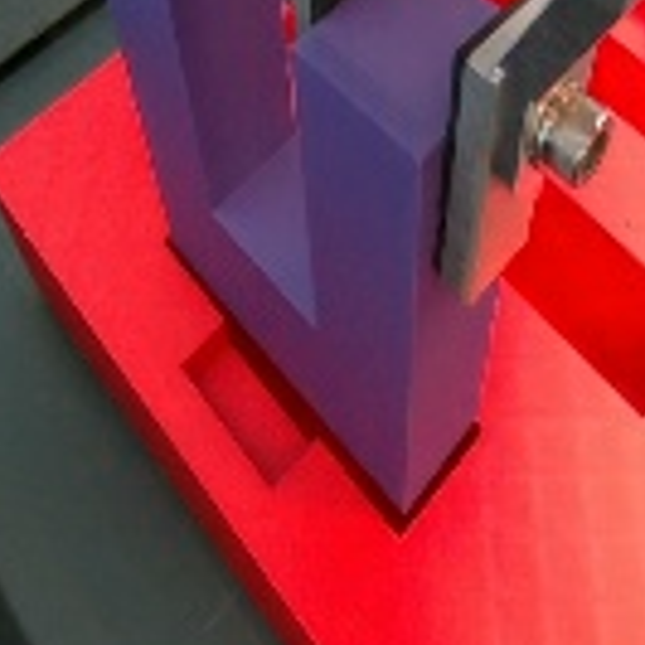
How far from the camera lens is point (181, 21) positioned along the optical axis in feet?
0.563

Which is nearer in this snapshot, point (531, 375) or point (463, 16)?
point (463, 16)

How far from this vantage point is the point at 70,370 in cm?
28.8

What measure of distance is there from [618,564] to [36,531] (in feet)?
0.614

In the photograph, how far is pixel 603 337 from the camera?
0.262 metres

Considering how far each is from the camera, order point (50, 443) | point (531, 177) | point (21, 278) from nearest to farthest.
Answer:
point (531, 177)
point (50, 443)
point (21, 278)

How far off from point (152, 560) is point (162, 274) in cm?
7.3

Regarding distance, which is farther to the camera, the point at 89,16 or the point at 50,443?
the point at 89,16

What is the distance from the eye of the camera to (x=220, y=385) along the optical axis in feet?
0.758

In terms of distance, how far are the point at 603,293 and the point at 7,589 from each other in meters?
0.212

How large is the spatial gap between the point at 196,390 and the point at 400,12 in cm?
11.2

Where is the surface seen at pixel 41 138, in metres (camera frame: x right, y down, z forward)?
(-0.095, -0.047, 0.262)

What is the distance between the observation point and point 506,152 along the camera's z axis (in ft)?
0.388

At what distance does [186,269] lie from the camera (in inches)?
9.33

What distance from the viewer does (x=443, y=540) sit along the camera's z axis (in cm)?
19.8

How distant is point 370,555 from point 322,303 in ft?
0.179

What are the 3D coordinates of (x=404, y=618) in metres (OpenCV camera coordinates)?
(0.021, 0.056, 0.190)

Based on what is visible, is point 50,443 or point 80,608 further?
point 50,443

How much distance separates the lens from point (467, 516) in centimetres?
20.0

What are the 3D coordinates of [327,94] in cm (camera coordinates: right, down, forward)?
(0.1, -3.0, 13.2)

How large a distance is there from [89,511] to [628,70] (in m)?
0.233

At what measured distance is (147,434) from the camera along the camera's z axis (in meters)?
0.249

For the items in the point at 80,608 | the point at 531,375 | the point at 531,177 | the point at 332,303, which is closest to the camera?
the point at 531,177
